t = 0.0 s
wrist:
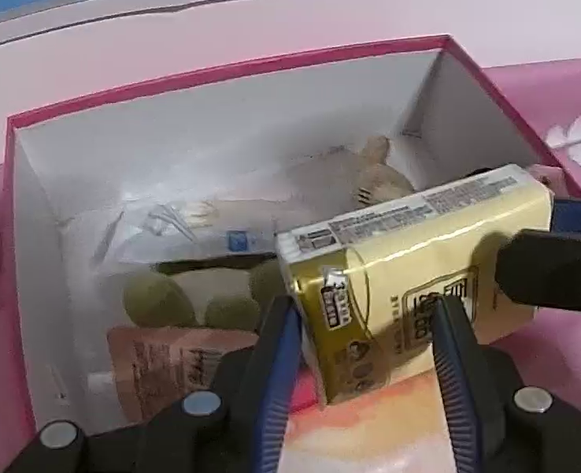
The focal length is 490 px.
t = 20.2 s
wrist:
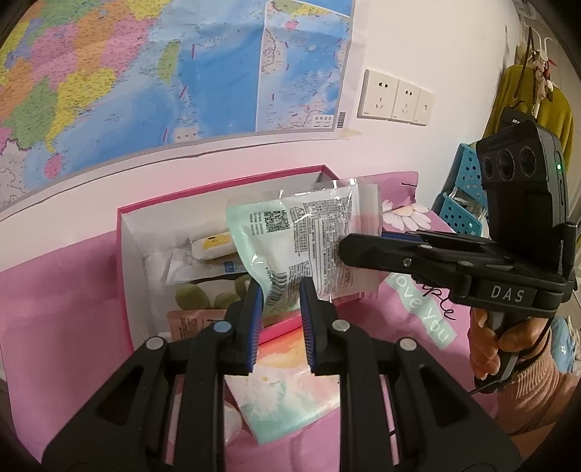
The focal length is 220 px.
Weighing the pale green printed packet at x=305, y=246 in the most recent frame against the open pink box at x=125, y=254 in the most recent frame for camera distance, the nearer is the pale green printed packet.
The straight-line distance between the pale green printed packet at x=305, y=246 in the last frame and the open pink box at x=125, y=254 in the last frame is 19 cm.
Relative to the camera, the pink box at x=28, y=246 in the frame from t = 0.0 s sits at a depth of 22 cm.
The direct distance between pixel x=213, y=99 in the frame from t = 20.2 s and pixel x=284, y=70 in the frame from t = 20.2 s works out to 10 cm.
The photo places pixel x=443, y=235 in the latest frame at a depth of 14 cm.
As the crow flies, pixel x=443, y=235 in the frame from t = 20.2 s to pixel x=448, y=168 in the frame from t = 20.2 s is 72 cm.
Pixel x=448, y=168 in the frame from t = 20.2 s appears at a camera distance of 62 cm.
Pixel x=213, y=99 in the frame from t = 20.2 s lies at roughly 21 cm from the camera.
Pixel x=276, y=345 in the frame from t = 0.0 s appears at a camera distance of 10 cm.
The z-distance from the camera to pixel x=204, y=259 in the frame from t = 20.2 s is 24 cm.
